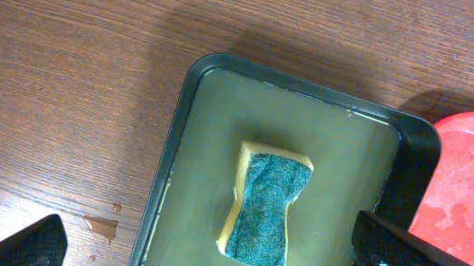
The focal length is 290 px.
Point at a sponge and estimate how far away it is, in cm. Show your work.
Position in the image: (275, 170)
Opposite edges: (249, 265), (279, 148)
Apparent span = √((279 - 249)² + (265 - 148)²) = 121 px
Actual span ≈ 9.4 cm
Depth = focal length · actual span / apparent span = 290 · 9.4 / 121 = 22.5 cm
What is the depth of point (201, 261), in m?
0.257
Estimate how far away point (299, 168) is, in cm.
21.7
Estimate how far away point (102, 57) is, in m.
0.244
